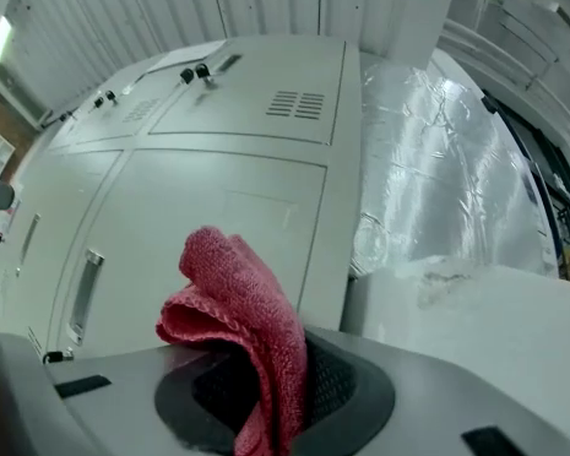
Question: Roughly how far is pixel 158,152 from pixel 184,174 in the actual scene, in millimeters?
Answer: Approximately 70 millimeters

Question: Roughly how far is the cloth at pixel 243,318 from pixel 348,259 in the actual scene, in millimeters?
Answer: Approximately 98 millimeters

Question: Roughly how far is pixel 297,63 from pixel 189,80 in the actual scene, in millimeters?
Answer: Approximately 190 millimeters

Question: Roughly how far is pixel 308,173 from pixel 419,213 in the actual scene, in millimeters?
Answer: Approximately 179 millimeters

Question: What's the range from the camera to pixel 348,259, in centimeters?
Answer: Approximately 14 centimeters

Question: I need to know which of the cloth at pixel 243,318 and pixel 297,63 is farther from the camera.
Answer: Pixel 297,63

